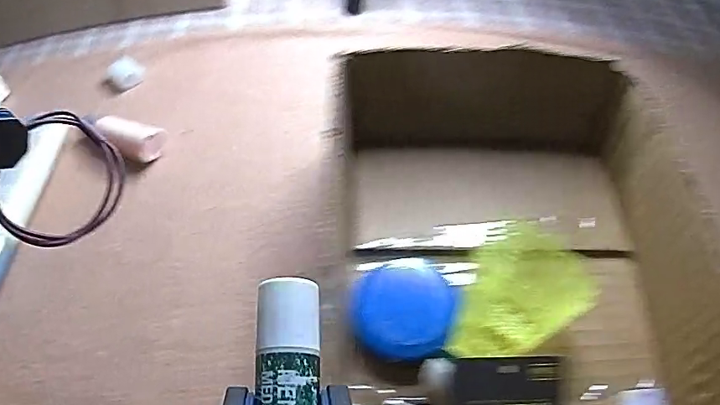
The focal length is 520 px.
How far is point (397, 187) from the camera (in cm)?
25.7
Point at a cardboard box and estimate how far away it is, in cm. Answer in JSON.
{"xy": [461, 139], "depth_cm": 26.7}
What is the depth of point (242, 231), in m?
0.265
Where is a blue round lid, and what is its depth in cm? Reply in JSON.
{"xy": [401, 309], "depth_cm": 20.7}
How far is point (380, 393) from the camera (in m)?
0.205
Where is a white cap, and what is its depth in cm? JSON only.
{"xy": [289, 302], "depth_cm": 11.7}
